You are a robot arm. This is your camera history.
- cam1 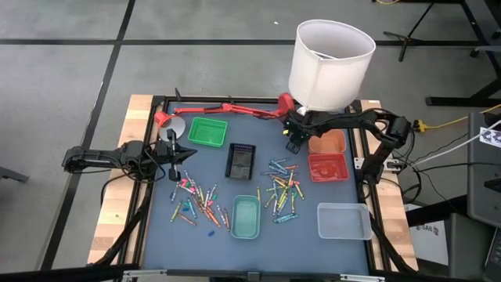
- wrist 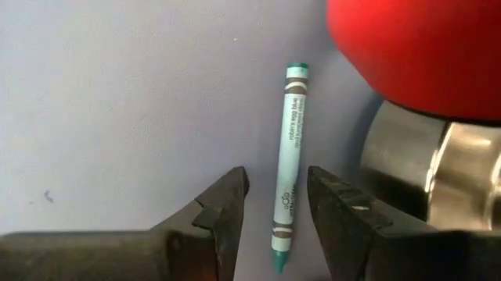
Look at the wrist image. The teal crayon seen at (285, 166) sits 107mm from the camera.
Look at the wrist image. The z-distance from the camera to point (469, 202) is 83mm.
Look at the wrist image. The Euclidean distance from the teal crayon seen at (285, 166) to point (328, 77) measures 41mm.
